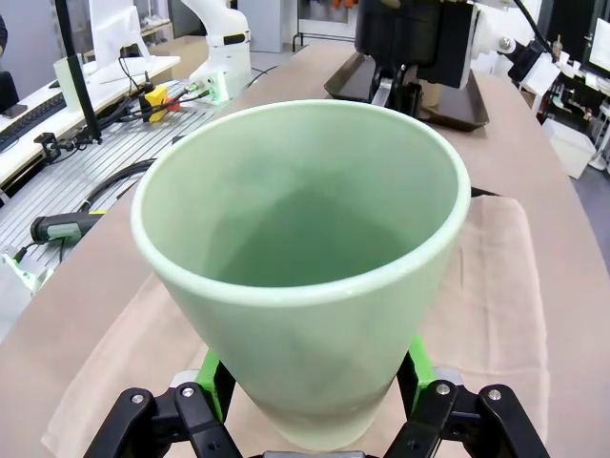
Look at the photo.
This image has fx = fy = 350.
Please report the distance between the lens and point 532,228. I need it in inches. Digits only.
13.9
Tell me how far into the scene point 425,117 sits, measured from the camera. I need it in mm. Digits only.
526
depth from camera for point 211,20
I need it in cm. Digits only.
72.2
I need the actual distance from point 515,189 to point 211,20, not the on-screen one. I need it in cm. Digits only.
77.4
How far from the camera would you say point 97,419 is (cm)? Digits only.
19.5
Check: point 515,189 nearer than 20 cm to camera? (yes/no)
No
